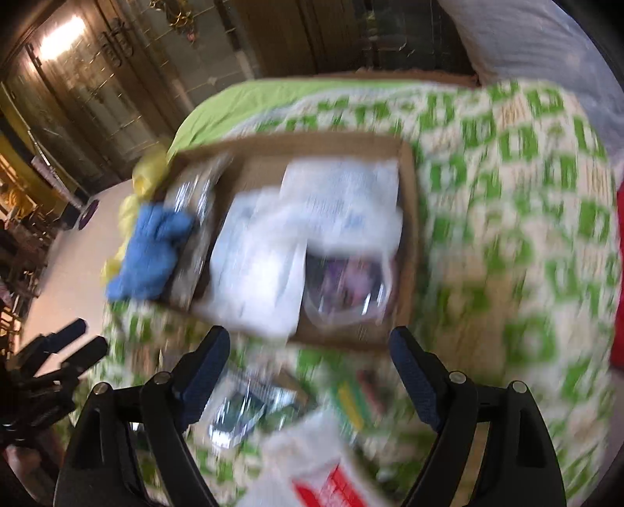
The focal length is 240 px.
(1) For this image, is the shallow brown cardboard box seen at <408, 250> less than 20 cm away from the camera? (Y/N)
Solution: Y
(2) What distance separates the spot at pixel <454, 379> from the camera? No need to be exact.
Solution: I'd estimate 7 cm.
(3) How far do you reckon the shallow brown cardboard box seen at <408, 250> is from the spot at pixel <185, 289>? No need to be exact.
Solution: It's about 20 cm.
